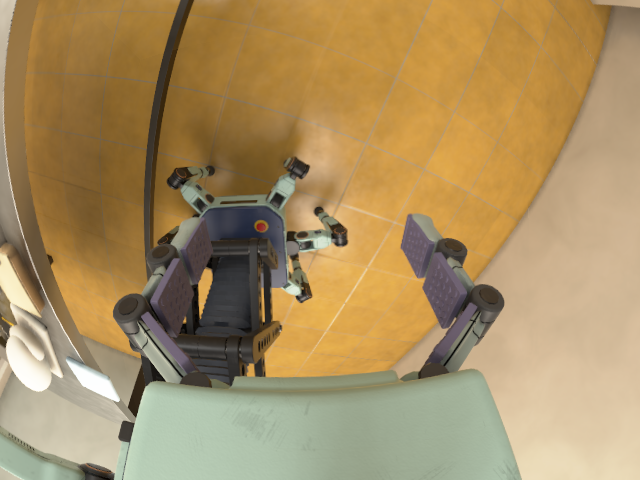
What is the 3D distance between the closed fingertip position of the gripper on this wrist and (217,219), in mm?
803

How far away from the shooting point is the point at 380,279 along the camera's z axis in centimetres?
148.0

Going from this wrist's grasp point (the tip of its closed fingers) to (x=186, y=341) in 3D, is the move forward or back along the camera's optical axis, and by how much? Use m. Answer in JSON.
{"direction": "forward", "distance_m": 0.275}

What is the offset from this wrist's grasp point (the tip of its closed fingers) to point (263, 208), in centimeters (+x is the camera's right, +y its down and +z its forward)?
(-17.8, -9.9, 71.3)

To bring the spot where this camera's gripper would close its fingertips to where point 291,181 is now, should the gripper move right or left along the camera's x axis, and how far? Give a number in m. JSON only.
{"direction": "left", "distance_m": 0.085}

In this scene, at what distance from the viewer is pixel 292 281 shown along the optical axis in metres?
1.099

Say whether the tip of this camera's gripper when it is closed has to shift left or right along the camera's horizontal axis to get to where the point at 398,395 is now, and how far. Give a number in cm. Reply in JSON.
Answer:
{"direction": "right", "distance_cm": 2.2}

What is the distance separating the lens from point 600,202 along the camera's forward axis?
775 mm

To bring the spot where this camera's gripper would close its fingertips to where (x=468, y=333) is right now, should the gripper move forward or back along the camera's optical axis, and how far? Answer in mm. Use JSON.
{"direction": "back", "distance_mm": 67}

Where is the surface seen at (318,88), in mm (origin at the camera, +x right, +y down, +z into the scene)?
(-6, -573, 895)

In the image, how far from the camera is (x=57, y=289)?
0.328 meters

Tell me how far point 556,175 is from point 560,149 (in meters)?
0.165

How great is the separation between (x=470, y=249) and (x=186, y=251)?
1607mm

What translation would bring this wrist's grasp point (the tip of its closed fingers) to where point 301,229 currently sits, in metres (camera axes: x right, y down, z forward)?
(-0.081, -0.045, 1.116)

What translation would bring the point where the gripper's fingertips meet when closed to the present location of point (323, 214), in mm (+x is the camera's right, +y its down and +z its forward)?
(22, -104, 987)

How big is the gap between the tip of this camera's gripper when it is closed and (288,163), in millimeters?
778

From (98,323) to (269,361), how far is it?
156.2 centimetres

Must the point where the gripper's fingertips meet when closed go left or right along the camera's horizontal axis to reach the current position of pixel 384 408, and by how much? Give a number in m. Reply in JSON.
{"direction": "right", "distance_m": 0.019}

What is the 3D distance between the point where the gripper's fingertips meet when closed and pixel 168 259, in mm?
71

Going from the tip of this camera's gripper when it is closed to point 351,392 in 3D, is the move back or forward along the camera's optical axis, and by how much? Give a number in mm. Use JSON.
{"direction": "back", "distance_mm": 93}
